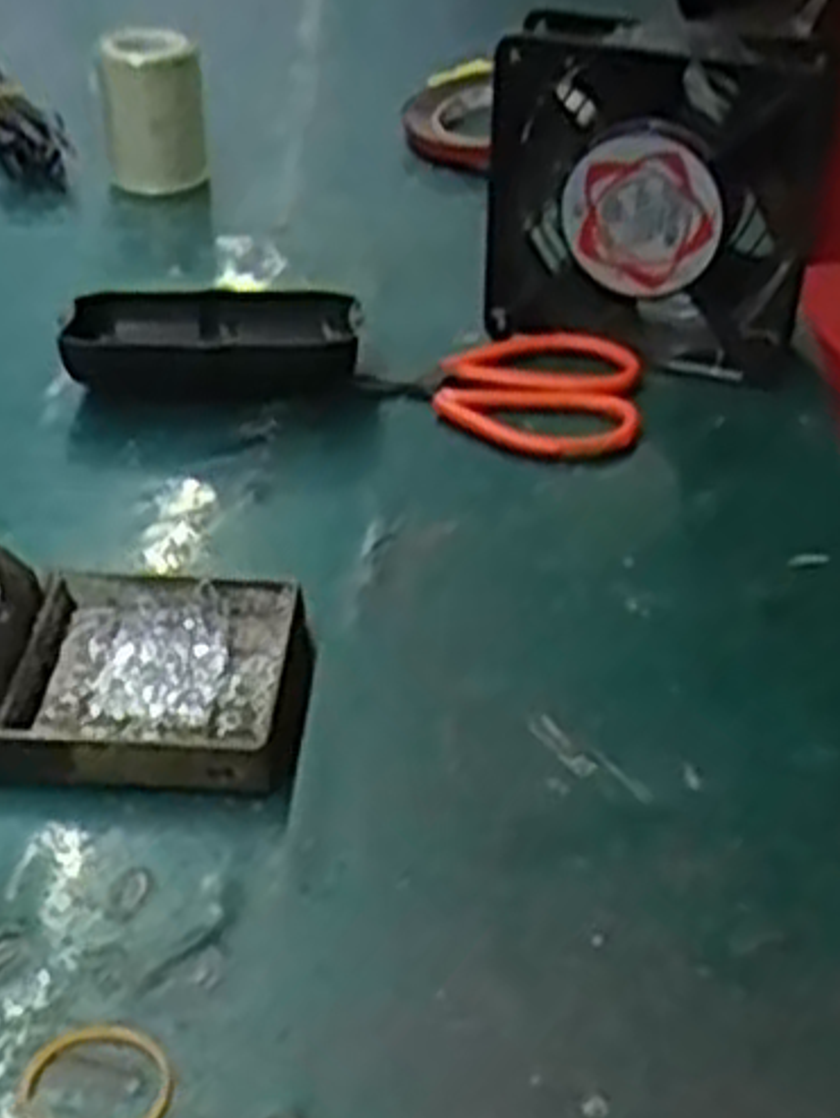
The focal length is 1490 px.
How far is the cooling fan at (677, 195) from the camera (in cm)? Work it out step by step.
Opposite edges: (488, 171), (813, 223)
Real size ≈ 12.5 cm
Apparent size = √((813 - 488)² + (223 - 171)²) = 329 px
Distance = focal length · real size / apparent size = 1490 · 12.5 / 329 = 56.6 cm
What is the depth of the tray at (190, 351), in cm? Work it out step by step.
Opposite edges: (57, 344), (358, 344)
Real size ≈ 11.5 cm
Apparent size = 358 - 57 = 301 px
Distance = focal length · real size / apparent size = 1490 · 11.5 / 301 = 56.9 cm
